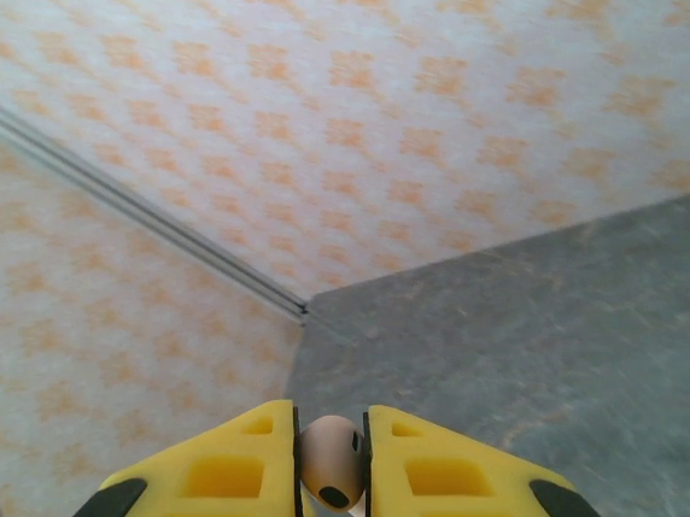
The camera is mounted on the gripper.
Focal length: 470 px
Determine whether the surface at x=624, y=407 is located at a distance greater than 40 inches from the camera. no
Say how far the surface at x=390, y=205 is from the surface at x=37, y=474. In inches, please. 24.7 inches
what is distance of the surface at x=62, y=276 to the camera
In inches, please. 28.8 inches
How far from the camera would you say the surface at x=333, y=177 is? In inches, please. 26.1 inches
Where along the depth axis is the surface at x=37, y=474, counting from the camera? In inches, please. 25.7 inches
